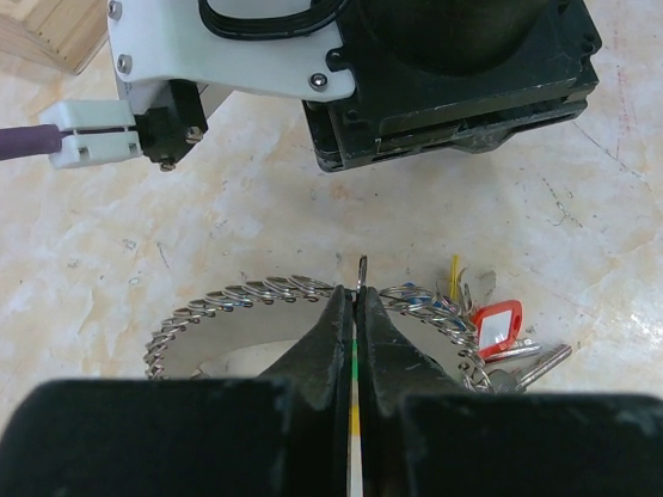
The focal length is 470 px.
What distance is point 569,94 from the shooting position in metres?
0.15

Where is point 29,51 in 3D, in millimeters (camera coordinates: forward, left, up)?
(357, 228, 148)

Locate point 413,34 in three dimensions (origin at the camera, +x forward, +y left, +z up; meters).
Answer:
(0.127, -0.023, 0.060)

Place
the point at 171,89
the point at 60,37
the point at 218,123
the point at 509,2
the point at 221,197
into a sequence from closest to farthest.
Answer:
the point at 509,2 → the point at 171,89 → the point at 221,197 → the point at 218,123 → the point at 60,37

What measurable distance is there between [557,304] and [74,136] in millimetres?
204

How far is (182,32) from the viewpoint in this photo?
0.13m

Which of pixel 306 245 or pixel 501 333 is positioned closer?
pixel 501 333

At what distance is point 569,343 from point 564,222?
0.197 feet

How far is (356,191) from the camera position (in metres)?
0.26

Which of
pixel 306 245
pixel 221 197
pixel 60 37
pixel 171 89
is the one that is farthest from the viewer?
pixel 60 37

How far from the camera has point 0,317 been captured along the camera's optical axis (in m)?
0.29

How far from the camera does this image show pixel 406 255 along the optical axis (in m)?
0.24

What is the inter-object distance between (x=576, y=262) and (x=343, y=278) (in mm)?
115

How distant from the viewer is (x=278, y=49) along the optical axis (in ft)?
0.45

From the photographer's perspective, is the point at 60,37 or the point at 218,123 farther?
the point at 60,37

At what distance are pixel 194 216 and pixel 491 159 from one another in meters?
0.17

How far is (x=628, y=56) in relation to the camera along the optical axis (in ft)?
0.82

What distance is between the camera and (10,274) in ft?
0.99

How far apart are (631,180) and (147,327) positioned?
0.27 meters

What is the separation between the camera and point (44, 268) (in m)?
0.30

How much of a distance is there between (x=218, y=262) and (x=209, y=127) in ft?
0.31

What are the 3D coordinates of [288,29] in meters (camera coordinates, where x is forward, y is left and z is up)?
(0.138, 0.013, 0.065)

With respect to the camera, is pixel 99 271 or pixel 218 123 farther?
pixel 218 123
